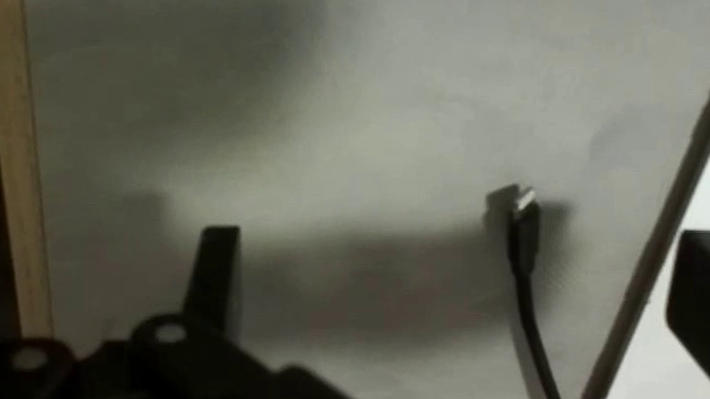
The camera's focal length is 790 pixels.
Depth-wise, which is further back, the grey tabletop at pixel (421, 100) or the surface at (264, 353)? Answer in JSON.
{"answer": "surface at (264, 353)"}
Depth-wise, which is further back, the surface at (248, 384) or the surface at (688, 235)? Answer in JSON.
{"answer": "surface at (688, 235)"}
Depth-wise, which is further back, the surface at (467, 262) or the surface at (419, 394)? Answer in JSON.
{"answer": "surface at (419, 394)"}
